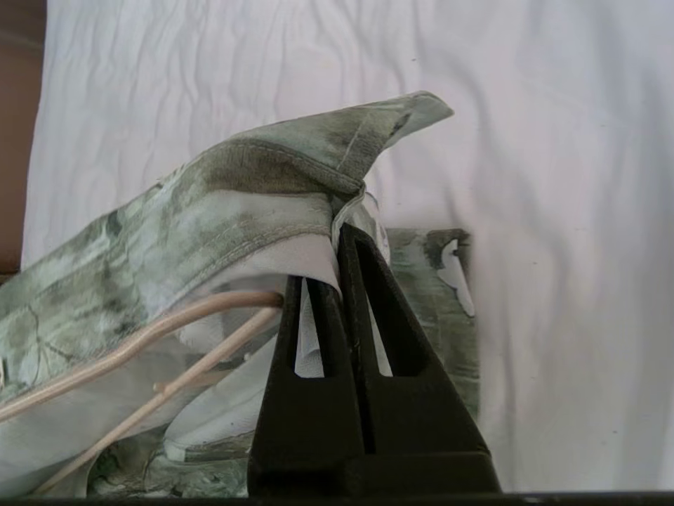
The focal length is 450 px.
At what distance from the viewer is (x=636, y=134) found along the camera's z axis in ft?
0.707

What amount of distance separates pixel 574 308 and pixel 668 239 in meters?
0.048

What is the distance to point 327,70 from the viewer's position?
0.335 metres

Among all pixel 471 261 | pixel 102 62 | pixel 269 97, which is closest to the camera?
pixel 471 261

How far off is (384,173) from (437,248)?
67 millimetres

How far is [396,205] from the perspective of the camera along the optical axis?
298 millimetres

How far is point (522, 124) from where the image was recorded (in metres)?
0.249

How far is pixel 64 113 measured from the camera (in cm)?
63.2

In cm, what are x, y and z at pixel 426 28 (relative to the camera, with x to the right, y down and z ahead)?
(5.5, -13.9, 28.3)

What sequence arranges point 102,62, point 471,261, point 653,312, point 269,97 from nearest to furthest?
point 653,312
point 471,261
point 269,97
point 102,62

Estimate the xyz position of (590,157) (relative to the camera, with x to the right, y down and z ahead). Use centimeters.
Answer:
(12.2, -4.6, 22.8)

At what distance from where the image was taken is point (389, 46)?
29.9 cm

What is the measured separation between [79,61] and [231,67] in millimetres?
342

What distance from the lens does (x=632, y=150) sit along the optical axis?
0.709ft

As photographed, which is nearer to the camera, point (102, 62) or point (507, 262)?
point (507, 262)

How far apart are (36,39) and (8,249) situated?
0.704 m

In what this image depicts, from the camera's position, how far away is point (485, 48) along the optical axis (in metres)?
0.260

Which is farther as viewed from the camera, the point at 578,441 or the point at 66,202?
the point at 66,202

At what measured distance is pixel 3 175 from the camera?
54.85 inches

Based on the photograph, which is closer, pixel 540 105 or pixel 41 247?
pixel 540 105

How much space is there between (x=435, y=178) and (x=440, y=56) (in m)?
0.074

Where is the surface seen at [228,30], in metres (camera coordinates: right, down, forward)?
(-0.101, -0.206, 0.409)
